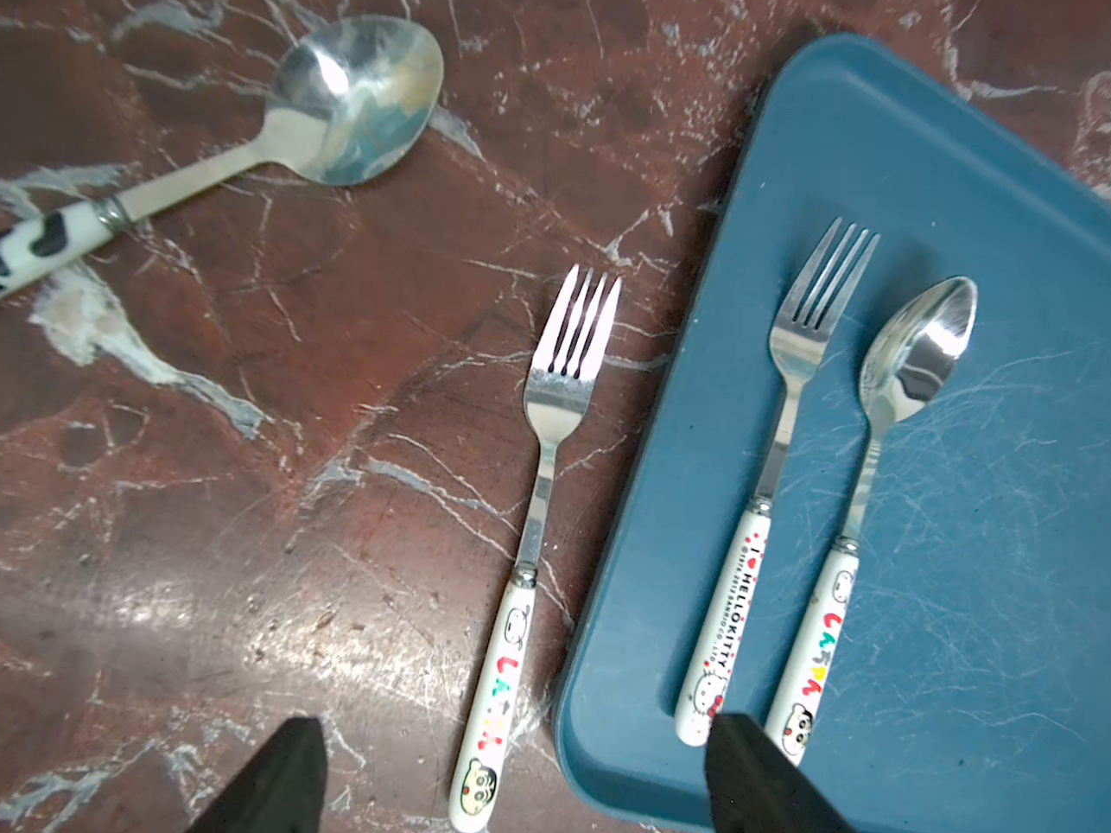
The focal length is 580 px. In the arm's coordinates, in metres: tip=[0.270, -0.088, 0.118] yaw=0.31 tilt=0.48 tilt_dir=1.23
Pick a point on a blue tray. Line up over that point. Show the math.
Blue tray: at (1106, 492)
Going straight down, the gripper lands at: (422, 546)
Error right in the picture ~ 0.305 m
Error up in the picture ~ -0.001 m
Picture right, in the arm's axes = (cos(yaw), sin(yaw)) = (cos(0.31), sin(0.31)) = (0.952, 0.305)
Picture up, in the arm's axes = (-sin(yaw), cos(yaw)) = (-0.305, 0.952)
Move = error right * picture right + error up * picture up = 0.305 * (0.952, 0.305) + (-0.001) * (-0.305, 0.952) = (0.291, 0.092) m
Goal = tip + move = (0.270, -0.088) + (0.291, 0.092) = (0.561, 0.004) m
Distance to move = sqrt(0.291**2 + 0.092**2) = 0.305 m
Lined up before the move (within 0.02 m)? 0.305 >= 0.02, so no
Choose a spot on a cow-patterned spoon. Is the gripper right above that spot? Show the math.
Cow-patterned spoon: at (357, 79)
Going straight down, the gripper lands at: (422, 546)
Error right in the picture ~ -0.019 m
Error up in the picture ~ 0.124 m
Picture right, in the arm's axes = (cos(yaw), sin(yaw)) = (cos(0.31), sin(0.31)) = (0.952, 0.305)
Picture up, in the arm's axes = (-sin(yaw), cos(yaw)) = (-0.305, 0.952)
Move = error right * picture right + error up * picture up = -0.019 * (0.952, 0.305) + 0.124 * (-0.305, 0.952) = (-0.056, 0.112) m
Goal = tip + move = (0.270, -0.088) + (-0.056, 0.112) = (0.214, 0.024) m
Distance to move = sqrt((-0.056)**2 + 0.112**2) = 0.125 m
Lined up (within 0.02 m)? 0.125 >= 0.02, so no
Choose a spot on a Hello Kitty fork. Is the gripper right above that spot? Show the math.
Hello Kitty fork: at (570, 349)
Going straight down, the gripper lands at: (422, 546)
Error right in the picture ~ 0.050 m
Error up in the picture ~ 0.061 m
Picture right, in the arm's axes = (cos(yaw), sin(yaw)) = (cos(0.31), sin(0.31)) = (0.952, 0.305)
Picture up, in the arm's axes = (-sin(yaw), cos(yaw)) = (-0.305, 0.952)
Move = error right * picture right + error up * picture up = 0.050 * (0.952, 0.305) + 0.061 * (-0.305, 0.952) = (0.029, 0.073) m
Goal = tip + move = (0.270, -0.088) + (0.029, 0.073) = (0.299, -0.015) m
Distance to move = sqrt(0.029**2 + 0.073**2) = 0.079 m
Lined up (within 0.02 m)? 0.079 >= 0.02, so no
